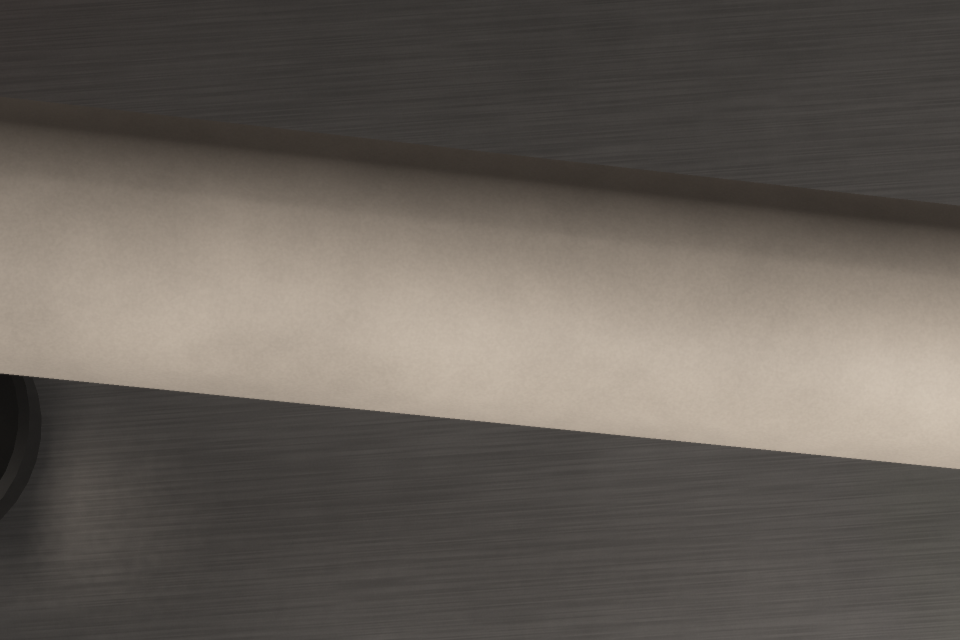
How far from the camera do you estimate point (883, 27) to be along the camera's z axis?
3.679 ft

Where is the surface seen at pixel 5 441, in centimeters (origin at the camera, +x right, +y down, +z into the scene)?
(-20.3, 5.2, 106.3)

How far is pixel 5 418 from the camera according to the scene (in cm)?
106.4

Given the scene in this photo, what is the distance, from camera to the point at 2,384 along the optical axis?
106.7 cm

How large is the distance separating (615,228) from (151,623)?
1.804ft

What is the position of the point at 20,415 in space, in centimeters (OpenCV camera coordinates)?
(-19.7, 4.1, 106.5)

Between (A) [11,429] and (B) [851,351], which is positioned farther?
(A) [11,429]

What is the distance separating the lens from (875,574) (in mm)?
1083

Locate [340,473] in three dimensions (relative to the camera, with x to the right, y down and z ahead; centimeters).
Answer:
(-6.1, 6.8, 109.3)

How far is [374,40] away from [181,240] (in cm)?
56.6

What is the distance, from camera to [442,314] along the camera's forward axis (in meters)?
0.58

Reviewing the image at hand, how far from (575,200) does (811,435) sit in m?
0.08

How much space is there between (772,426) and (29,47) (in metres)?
0.61

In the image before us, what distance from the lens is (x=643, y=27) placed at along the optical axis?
1123mm

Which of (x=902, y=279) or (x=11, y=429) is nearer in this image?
(x=902, y=279)

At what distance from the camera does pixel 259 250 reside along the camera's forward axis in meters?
0.57

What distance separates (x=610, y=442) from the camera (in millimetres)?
1094

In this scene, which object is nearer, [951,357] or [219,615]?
[951,357]

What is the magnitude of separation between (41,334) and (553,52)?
577 mm

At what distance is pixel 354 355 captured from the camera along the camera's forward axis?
581 mm

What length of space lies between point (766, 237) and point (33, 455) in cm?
56.4
